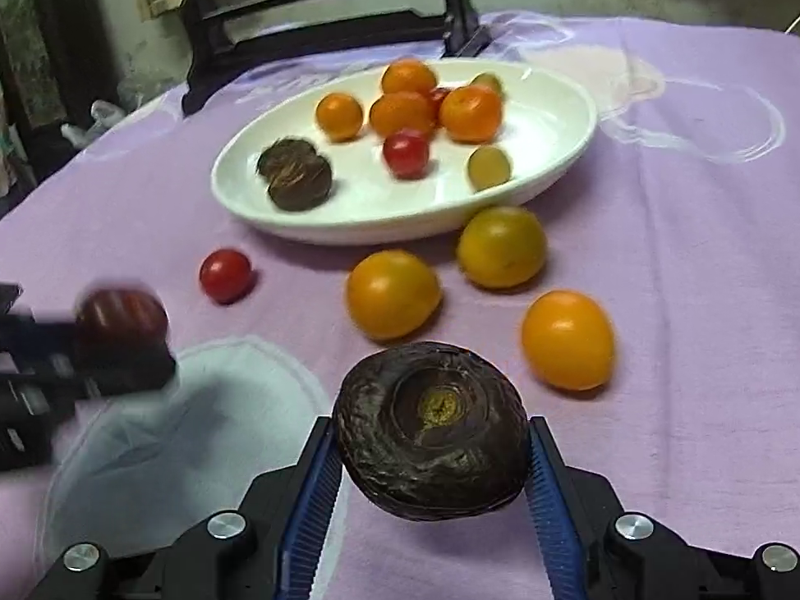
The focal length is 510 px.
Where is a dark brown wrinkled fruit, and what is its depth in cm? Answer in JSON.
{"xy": [431, 430], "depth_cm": 10.8}
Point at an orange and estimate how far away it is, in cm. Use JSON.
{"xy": [568, 341], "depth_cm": 17.4}
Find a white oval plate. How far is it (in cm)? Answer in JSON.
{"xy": [550, 115], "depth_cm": 33.6}
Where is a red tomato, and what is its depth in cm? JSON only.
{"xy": [226, 274], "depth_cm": 24.9}
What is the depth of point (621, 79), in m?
0.368
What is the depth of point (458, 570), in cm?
14.3
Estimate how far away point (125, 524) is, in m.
0.166
